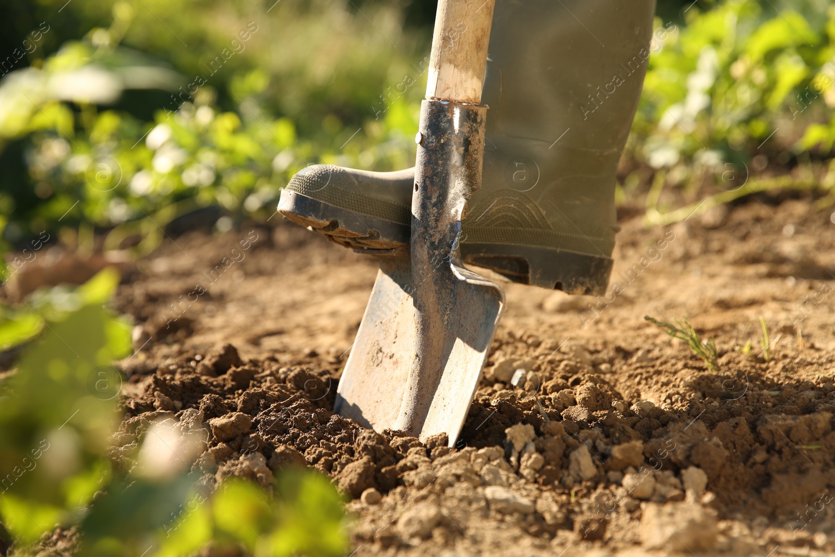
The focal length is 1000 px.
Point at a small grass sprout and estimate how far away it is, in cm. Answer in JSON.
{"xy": [691, 340], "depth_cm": 91.9}
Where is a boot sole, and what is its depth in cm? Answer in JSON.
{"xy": [476, 255], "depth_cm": 91.6}
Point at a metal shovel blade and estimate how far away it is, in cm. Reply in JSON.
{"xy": [397, 349], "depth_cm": 90.8}
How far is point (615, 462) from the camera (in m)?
0.740
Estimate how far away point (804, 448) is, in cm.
74.8
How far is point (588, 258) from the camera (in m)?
0.965
